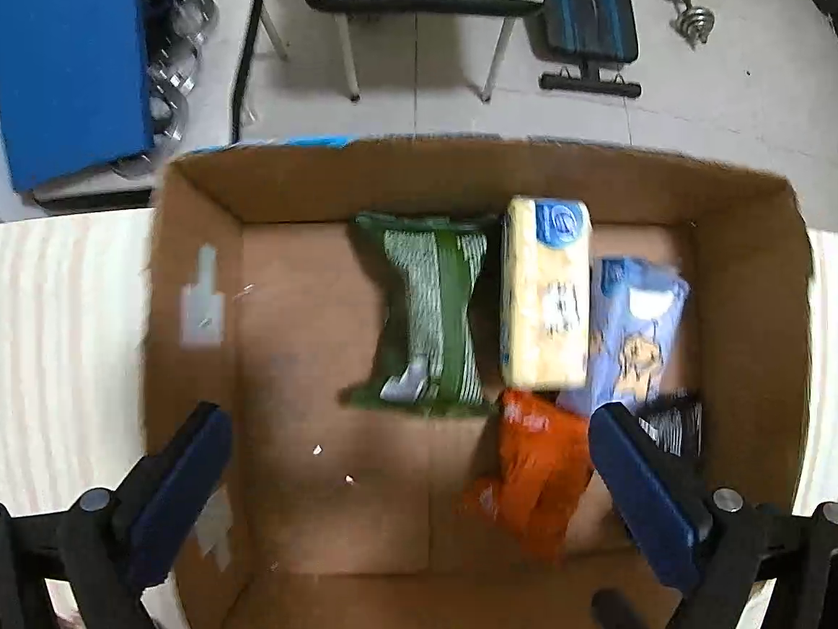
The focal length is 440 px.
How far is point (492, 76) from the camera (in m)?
0.91
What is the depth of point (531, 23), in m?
1.03
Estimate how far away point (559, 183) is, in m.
0.20
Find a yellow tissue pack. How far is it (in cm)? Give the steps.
Location: (547, 234)
Endpoints: (543, 389), (547, 199)
Apparent size = √((547 - 543)² + (389 - 199)²) = 190 px
Actual size ≈ 9.1 cm
Distance from the camera = focal length × actual size / apparent size = 440 × 9.1 / 190 = 21.1 cm
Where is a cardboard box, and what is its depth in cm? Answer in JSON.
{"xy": [347, 567], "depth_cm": 23.2}
